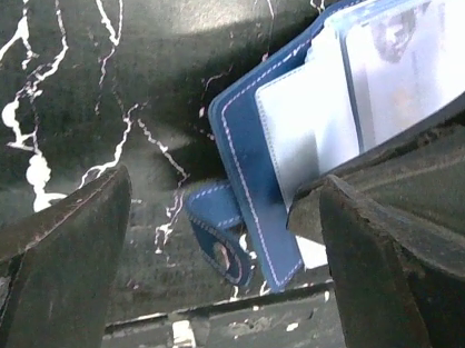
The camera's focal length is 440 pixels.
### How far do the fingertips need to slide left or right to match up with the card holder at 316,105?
Right by 39 mm.

